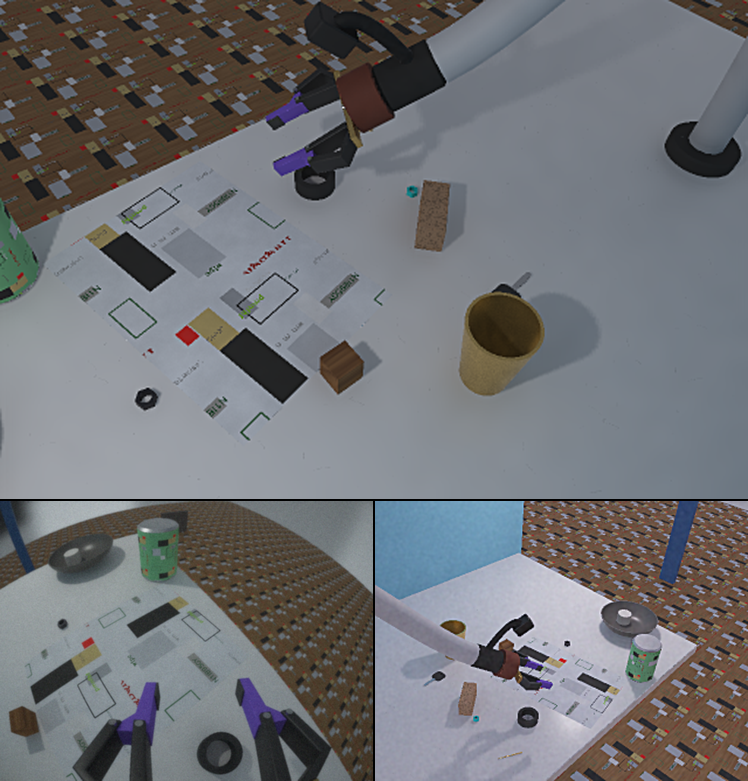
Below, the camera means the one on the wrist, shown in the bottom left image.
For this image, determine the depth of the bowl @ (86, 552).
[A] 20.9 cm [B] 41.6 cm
B
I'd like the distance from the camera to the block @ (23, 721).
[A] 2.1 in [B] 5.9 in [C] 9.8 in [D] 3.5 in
B
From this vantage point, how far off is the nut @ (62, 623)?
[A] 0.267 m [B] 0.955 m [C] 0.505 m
A
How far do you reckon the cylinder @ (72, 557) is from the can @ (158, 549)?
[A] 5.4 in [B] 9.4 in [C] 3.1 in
B
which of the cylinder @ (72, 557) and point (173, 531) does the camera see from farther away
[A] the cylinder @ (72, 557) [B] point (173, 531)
A
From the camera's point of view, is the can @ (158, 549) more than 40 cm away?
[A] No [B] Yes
A
